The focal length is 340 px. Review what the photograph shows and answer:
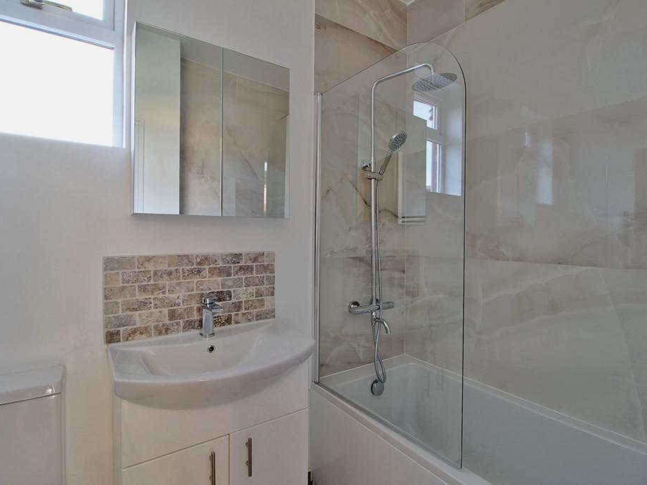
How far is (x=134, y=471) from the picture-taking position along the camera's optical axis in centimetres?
89

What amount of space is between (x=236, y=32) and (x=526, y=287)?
1.70 metres

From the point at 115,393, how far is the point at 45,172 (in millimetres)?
732

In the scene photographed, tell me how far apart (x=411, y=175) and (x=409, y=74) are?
442mm

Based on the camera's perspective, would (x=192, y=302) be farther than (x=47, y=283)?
Yes

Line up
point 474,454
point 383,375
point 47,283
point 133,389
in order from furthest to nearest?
point 383,375 → point 474,454 → point 47,283 → point 133,389

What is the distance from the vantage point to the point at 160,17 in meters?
1.25

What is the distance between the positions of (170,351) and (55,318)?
371mm

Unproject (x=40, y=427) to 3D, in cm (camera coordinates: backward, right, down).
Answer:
(-90, -78, 51)

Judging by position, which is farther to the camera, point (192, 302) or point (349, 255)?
point (349, 255)

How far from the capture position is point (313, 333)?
1676 mm

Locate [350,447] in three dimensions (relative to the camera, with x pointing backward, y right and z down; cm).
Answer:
(-141, 11, 86)

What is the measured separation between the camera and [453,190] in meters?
1.48

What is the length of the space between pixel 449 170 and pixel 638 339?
926 mm

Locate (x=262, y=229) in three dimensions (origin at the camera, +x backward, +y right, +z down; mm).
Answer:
(-1501, -275, -57)

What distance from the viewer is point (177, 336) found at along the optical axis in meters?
1.25

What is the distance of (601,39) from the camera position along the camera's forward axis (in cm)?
131

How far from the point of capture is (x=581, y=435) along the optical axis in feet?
4.43

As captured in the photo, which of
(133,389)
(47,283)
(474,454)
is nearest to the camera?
(133,389)

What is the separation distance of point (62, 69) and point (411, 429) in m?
1.82

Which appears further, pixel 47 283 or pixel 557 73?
pixel 557 73

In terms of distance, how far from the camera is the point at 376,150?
163 cm

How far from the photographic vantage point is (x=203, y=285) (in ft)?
4.37
